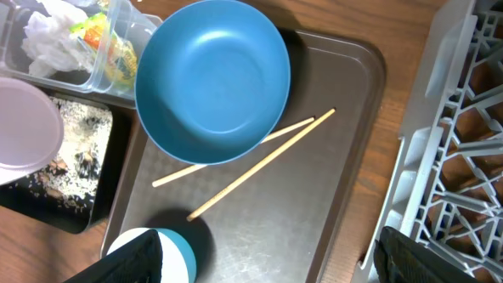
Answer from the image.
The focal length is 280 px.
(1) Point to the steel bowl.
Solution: I can't answer that: there isn't a steel bowl in the photo.
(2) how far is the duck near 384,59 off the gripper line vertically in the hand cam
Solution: I'd need a view that shows the duck, and this one doesn't.
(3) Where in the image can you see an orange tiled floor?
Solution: I don't see the orange tiled floor anywhere in the frame.
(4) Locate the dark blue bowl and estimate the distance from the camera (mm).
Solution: 211,81, 378 millimetres
